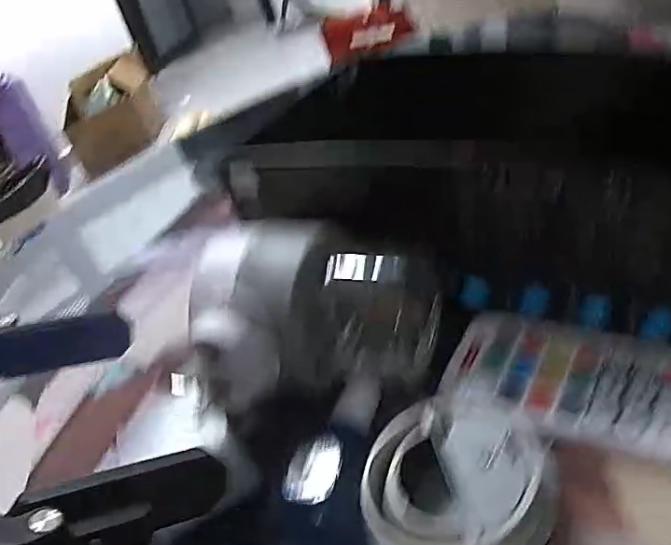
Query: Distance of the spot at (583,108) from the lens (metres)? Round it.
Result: about 0.24 metres
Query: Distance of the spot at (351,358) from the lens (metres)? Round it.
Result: about 0.17 metres
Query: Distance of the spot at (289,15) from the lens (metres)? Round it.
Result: about 2.91 metres
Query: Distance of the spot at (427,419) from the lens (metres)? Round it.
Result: about 0.15 metres
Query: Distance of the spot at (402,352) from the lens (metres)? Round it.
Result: about 0.17 metres
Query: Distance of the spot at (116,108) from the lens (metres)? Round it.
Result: about 1.97 metres
